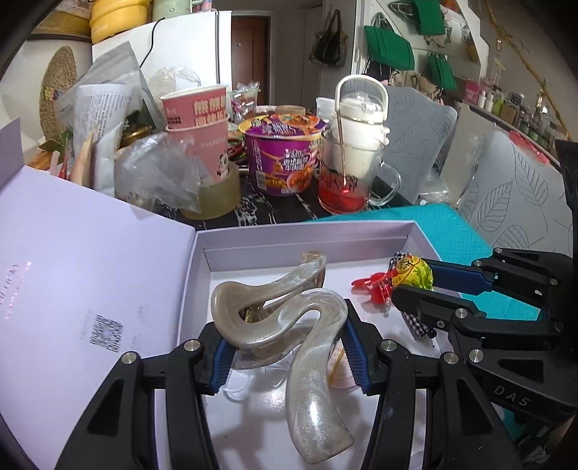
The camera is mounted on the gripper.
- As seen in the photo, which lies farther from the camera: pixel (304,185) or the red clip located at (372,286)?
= pixel (304,185)
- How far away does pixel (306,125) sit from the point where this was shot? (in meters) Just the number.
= 0.299
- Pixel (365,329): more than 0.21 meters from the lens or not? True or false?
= False
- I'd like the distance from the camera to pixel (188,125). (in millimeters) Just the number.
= 210
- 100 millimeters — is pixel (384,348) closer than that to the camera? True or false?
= True
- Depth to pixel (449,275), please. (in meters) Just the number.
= 0.116
